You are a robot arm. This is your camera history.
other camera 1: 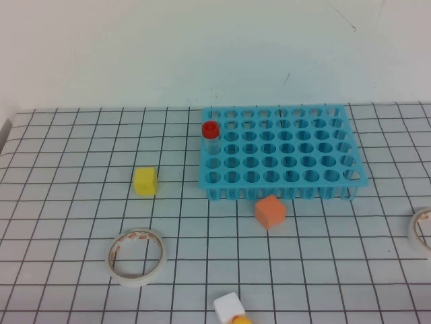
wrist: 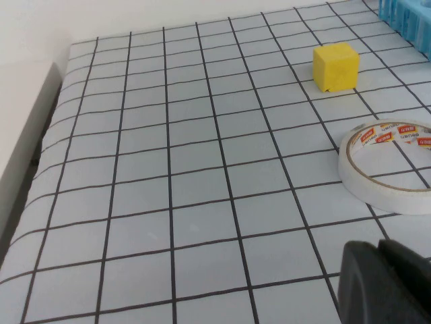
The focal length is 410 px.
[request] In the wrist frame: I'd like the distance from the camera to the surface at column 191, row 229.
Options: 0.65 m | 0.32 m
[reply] 0.32 m
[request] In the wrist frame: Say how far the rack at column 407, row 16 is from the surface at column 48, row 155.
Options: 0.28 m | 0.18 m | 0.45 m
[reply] 0.45 m
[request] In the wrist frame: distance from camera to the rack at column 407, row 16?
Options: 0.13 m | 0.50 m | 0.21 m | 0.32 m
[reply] 0.50 m
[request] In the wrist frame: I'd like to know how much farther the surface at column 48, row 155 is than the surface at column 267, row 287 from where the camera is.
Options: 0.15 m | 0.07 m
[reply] 0.15 m
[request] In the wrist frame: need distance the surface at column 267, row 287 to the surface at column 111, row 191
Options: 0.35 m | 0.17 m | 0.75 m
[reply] 0.17 m
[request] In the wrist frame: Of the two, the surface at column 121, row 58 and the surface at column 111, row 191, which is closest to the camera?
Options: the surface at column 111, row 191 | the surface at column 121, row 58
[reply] the surface at column 111, row 191
